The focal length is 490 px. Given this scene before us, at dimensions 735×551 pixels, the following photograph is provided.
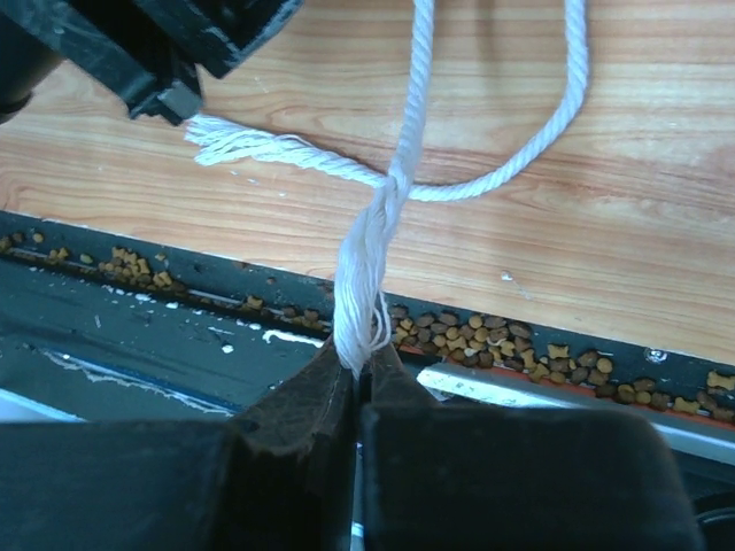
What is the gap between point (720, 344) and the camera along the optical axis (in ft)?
0.596

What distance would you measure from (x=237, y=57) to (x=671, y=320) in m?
0.178

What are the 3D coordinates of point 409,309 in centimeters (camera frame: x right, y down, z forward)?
(2.2, 1.7, 25.3)

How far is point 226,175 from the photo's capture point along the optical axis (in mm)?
245

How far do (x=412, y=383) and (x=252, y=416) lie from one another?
3.1 cm

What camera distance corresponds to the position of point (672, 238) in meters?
0.176

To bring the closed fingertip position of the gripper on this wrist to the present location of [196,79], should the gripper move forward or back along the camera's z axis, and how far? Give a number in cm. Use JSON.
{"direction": "back", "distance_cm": 2.3}

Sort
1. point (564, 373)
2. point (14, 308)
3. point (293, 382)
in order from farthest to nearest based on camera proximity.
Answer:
1. point (14, 308)
2. point (564, 373)
3. point (293, 382)

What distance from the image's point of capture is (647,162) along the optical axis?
17.0cm

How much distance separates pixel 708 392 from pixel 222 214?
24.2cm

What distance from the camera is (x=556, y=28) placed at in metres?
0.167

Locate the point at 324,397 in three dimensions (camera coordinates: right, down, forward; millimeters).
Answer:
(-8, 22, 89)

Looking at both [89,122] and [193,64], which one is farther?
[89,122]

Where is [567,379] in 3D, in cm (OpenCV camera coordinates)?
(9.5, 4.9, 23.1)

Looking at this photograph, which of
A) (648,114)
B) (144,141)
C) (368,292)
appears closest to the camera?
(368,292)

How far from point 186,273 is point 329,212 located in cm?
12.6

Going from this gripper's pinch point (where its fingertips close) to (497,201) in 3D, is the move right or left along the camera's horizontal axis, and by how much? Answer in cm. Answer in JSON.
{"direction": "right", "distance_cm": 5.4}

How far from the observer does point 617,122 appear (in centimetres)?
17.0

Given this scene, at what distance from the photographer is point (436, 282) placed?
0.220 m

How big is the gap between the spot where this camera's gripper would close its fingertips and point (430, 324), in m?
0.108

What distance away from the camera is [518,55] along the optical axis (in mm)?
175

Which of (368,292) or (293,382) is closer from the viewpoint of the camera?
(293,382)

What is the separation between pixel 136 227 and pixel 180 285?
0.151 feet

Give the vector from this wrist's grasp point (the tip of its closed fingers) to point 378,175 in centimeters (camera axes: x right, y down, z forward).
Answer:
(0.6, -6.0, 6.0)

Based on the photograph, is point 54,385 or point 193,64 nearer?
point 193,64

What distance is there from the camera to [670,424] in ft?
0.673

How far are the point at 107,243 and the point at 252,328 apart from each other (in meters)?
0.128
